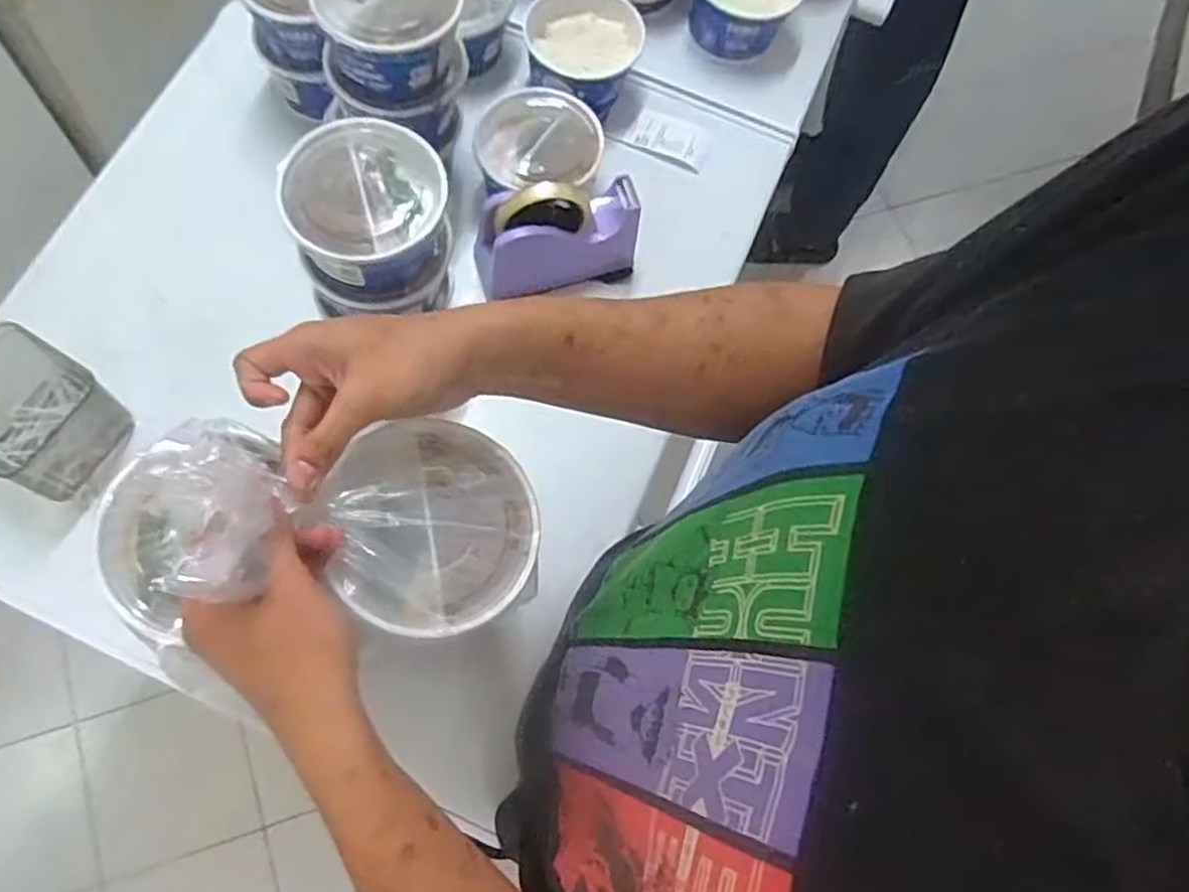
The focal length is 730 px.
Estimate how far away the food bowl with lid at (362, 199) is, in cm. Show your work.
Endpoints: (362, 116), (362, 303)
True span ~ 15.2 cm
Span in pixels = 303 - 116 = 187 px
Distance = focal length * true span / span in pixels = 730 * 15.2 / 187 = 59.3 cm
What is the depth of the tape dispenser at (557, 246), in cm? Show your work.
Endpoints: (474, 248), (640, 223)
True span ~ 16.3 cm
Span in pixels = sqrt((640 - 474)**2 + (248 - 223)**2) = 168 px
Distance = focal length * true span / span in pixels = 730 * 16.3 / 168 = 70.8 cm
